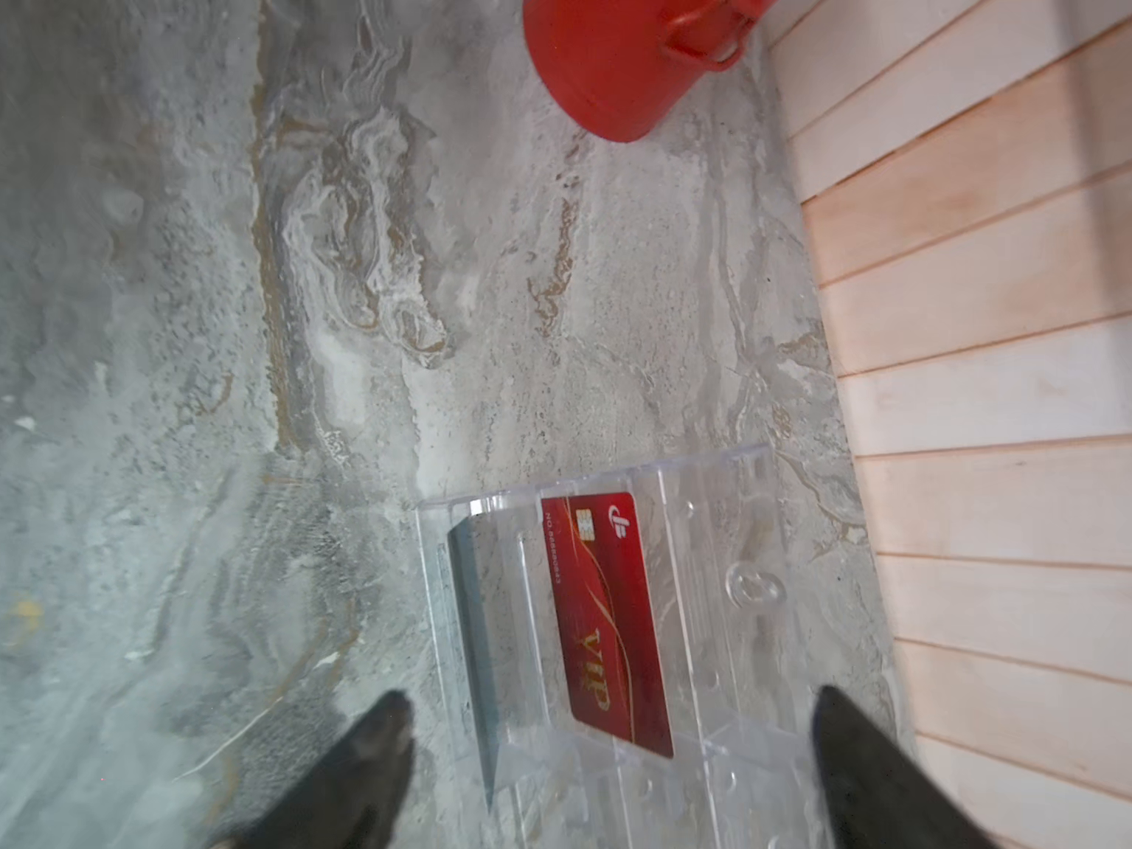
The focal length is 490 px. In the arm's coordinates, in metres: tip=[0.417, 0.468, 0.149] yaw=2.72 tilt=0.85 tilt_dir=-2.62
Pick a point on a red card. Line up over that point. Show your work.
Red card: at (609, 613)
Where the gripper would land: (440, 623)
Error right in the image ≈ 0.044 m
Error up in the image ≈ 0.007 m
Image right, in the arm's axes = (cos(yaw), sin(yaw)) = (cos(2.72), sin(2.72)) = (-0.912, 0.409)
Image up, in the arm's axes = (-sin(yaw), cos(yaw)) = (-0.409, -0.912)
Move = error right × image right + error up × image up = 0.044 × (-0.912, 0.409) + 0.007 × (-0.409, -0.912) = (-0.043, 0.012) m
New position = tip + move = (0.417, 0.468) + (-0.043, 0.012) = (0.374, 0.480) m
Distance to move = √((-0.043)² + 0.012²) = 0.045 m
Already lined up (within 0.02 m)? 0.045 ≥ 0.02, so no
